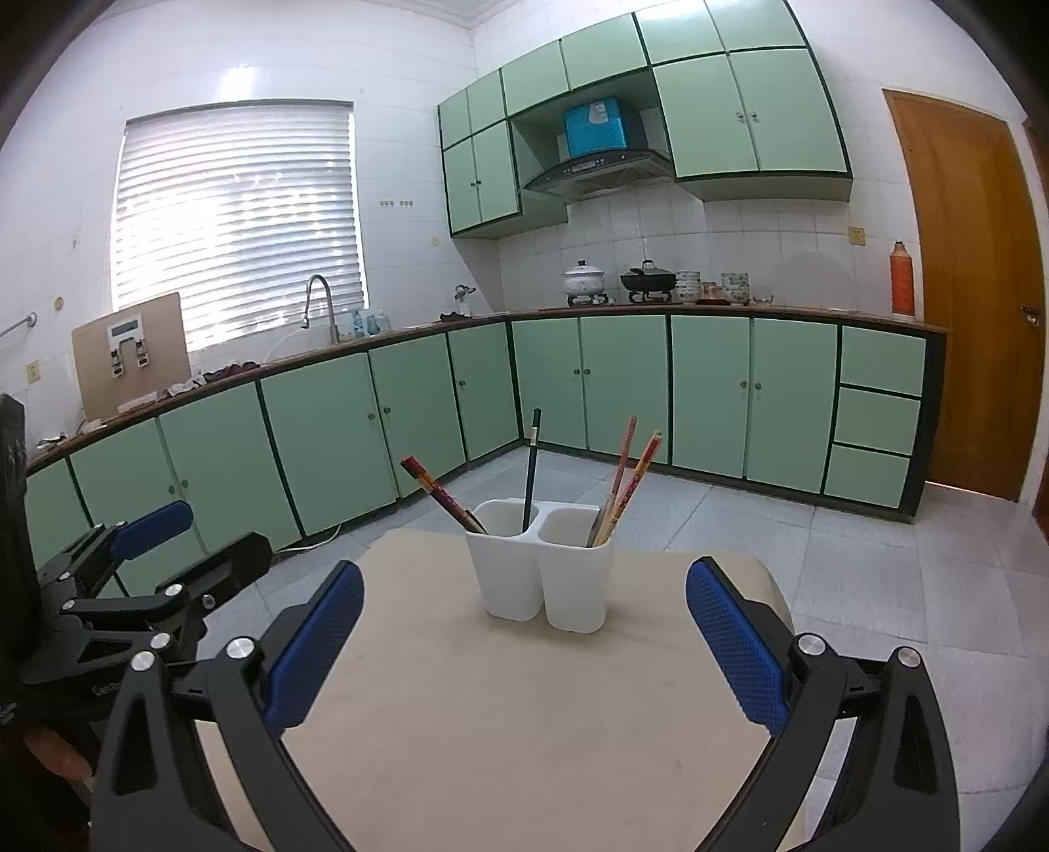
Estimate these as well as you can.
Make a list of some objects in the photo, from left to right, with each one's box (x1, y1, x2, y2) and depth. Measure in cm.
1. green cabinet: [159, 383, 300, 552]; 118.0 cm
2. green cabinet: [261, 353, 397, 535]; 148.0 cm
3. green cabinet: [368, 335, 465, 497]; 176.8 cm
4. green cabinet: [448, 322, 519, 460]; 208.3 cm
5. green cabinet: [512, 318, 587, 449]; 206.6 cm
6. blue box: [563, 97, 647, 157]; 157.4 cm
7. green cabinet: [580, 315, 669, 463]; 178.1 cm
8. green cabinet: [671, 316, 750, 478]; 148.3 cm
9. green cabinet: [746, 319, 837, 493]; 125.1 cm

